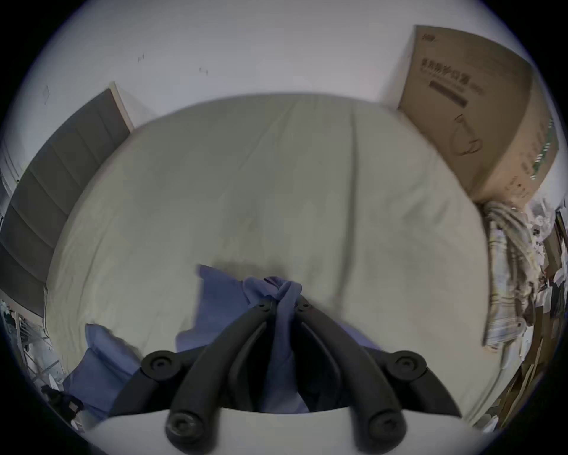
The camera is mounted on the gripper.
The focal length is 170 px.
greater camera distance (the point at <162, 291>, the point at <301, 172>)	point at <301, 172>
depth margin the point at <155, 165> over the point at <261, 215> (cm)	10.1
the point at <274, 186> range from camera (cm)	27.7
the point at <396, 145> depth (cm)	35.5
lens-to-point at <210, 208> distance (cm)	25.9
